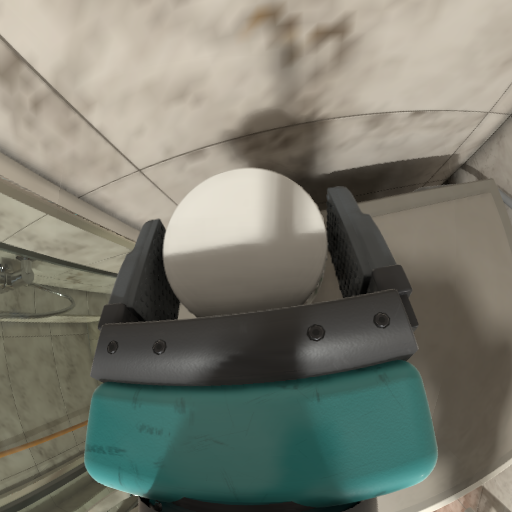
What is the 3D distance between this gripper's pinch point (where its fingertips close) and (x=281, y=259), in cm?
4.3

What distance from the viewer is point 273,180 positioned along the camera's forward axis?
0.100 m

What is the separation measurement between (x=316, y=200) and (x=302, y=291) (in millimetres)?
510

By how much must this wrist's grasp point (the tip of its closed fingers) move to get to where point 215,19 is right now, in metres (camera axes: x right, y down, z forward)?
(-0.028, -0.177, 0.010)

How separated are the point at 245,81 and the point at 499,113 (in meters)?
0.474

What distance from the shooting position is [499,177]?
35.1 centimetres

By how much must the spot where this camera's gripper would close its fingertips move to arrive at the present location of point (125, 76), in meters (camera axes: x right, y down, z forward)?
(-0.115, -0.151, 0.041)

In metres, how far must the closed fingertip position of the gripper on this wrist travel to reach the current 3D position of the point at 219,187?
0.034

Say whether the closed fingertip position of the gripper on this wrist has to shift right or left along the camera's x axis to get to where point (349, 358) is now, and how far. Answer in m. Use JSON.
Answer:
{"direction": "right", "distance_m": 0.027}

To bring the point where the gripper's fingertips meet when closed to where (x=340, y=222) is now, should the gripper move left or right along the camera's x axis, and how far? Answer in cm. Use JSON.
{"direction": "right", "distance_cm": 3.9}

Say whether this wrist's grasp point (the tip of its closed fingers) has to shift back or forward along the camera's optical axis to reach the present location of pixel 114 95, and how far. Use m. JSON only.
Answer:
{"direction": "forward", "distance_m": 0.058}

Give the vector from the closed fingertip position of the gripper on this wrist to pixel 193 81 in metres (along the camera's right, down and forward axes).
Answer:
(-0.056, -0.157, 0.072)

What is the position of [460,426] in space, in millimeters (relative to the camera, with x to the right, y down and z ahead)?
(298, 249, 226)

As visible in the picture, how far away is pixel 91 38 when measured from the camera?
120 millimetres

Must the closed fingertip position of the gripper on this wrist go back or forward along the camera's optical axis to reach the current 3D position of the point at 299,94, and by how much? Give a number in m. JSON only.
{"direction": "forward", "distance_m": 0.116}

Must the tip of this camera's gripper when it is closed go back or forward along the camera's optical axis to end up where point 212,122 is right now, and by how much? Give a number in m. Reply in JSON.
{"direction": "forward", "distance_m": 0.138}

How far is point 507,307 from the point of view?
249mm

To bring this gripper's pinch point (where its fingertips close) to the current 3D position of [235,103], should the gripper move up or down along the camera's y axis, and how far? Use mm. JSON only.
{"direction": "up", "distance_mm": 155}

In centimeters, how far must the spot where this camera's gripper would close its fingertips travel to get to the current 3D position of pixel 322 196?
46.0

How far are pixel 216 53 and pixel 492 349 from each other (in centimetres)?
50.3
